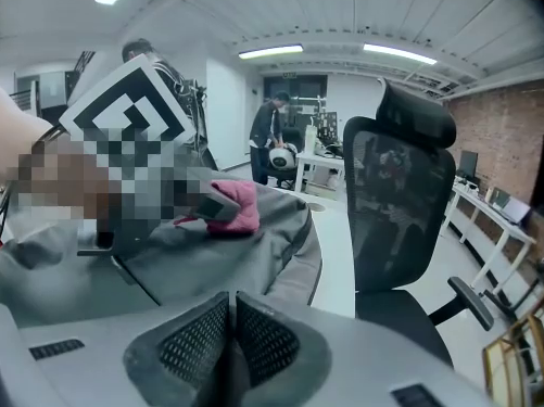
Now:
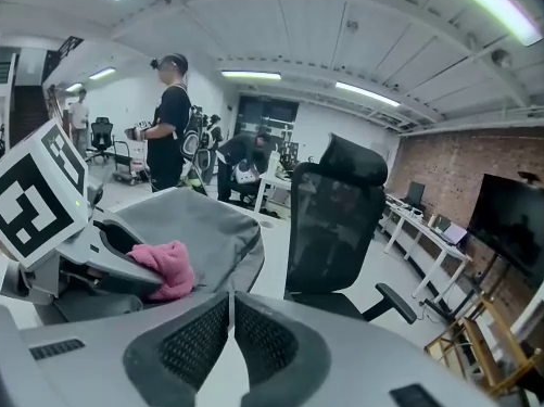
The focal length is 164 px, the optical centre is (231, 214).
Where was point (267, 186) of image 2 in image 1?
[306, 166]
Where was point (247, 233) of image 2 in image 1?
[289, 224]
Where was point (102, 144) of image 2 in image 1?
hidden
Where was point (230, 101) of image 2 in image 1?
[254, 85]
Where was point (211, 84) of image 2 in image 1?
[230, 70]
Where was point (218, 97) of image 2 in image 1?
[241, 82]
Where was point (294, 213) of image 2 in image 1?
[351, 187]
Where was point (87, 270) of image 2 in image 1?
moved
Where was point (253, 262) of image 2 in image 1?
[305, 268]
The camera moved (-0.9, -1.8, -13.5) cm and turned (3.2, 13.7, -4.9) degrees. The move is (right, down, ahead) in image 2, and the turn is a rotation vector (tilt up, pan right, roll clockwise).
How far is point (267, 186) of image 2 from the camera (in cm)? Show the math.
Match in image 1: (306, 166)
Lens distortion: small
Without the rotation = (306, 166) rotated by (-3.2, -13.7, 4.9) degrees = (265, 183)
Parallax in y = 183 − 186 = -3 px, too small to triangulate
Estimated depth ≈ 283.6 cm
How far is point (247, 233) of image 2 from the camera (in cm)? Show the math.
Match in image 1: (289, 224)
Lens distortion: small
Without the rotation = (289, 224) rotated by (-3.2, -13.7, 4.9) degrees = (246, 236)
Parallax in y = 236 − 233 = 3 px, too small to triangulate
Estimated depth ≈ 37.4 cm
